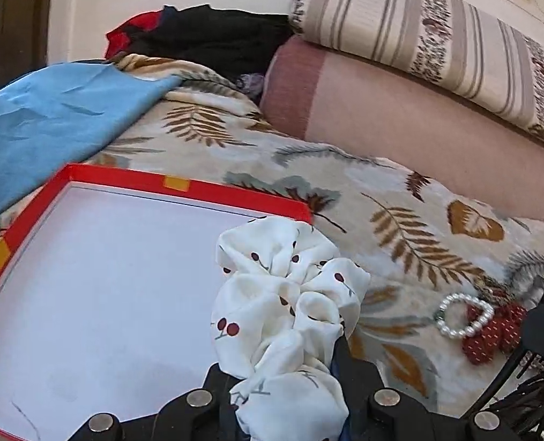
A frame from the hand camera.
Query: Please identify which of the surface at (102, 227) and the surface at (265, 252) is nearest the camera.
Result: the surface at (265, 252)
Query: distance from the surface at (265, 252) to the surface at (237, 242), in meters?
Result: ~0.012 metres
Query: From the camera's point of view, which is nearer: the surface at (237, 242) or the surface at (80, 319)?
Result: the surface at (237, 242)
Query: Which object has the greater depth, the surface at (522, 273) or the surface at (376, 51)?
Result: the surface at (376, 51)
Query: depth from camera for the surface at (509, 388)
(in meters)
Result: ~0.224 metres
